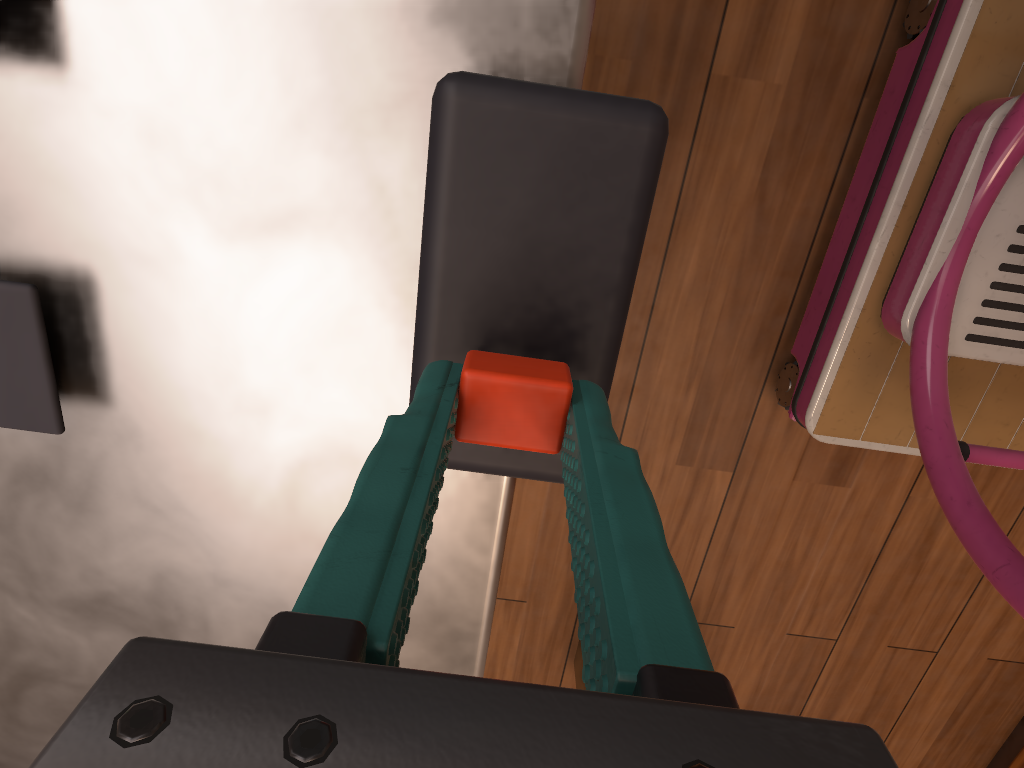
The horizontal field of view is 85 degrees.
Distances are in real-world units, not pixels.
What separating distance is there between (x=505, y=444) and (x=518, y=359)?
24 mm

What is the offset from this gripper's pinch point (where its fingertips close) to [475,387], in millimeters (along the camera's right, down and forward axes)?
(-10, -3, -22)

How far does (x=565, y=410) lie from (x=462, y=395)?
0.091 ft

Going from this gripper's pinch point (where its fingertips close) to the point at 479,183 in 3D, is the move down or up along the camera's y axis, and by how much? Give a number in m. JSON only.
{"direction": "up", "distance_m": 0.062}

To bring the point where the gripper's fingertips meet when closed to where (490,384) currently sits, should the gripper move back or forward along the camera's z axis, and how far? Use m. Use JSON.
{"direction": "back", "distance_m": 0.023}

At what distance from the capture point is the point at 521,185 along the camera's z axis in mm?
162

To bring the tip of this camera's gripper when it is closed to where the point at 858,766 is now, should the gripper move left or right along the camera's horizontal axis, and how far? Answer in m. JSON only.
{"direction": "right", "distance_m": 0.035}

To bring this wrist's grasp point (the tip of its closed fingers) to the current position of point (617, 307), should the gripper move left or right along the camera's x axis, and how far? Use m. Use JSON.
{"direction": "right", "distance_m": 0.033}

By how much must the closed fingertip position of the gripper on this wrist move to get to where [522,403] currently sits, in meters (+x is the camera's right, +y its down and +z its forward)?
(0.003, 0.002, -0.021)

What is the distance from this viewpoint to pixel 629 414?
1.24m

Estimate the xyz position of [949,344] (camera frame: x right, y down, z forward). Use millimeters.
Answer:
(698, -63, 885)

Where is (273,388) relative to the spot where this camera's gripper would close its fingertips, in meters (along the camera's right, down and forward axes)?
(-0.097, -0.002, 0.058)

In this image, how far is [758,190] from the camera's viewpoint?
1.05 m

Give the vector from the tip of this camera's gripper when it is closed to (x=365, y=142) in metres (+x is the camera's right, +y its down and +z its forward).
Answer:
(-0.050, -0.086, 0.022)

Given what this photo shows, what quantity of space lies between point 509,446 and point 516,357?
25 mm

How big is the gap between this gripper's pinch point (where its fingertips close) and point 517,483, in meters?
1.17

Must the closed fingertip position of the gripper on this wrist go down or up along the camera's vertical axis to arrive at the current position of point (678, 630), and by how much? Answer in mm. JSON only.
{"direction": "down", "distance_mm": 33}

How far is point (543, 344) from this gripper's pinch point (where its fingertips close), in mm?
23

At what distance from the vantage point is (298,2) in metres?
0.17

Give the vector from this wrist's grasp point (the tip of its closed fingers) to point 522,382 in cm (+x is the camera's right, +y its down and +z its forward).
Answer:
(0.3, -0.4, -2.3)
